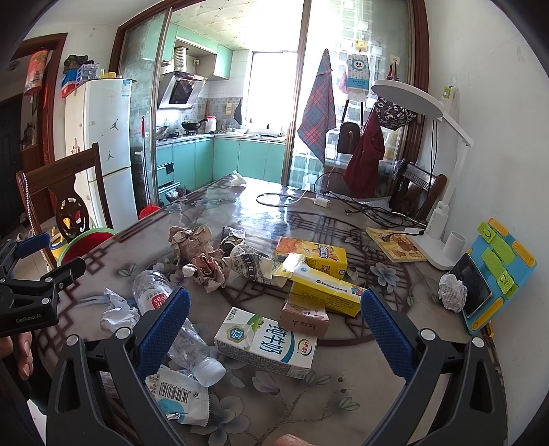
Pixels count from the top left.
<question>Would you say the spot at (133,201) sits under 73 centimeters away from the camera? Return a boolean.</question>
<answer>false</answer>
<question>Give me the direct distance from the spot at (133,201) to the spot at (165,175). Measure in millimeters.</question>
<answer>about 519 millimeters</answer>
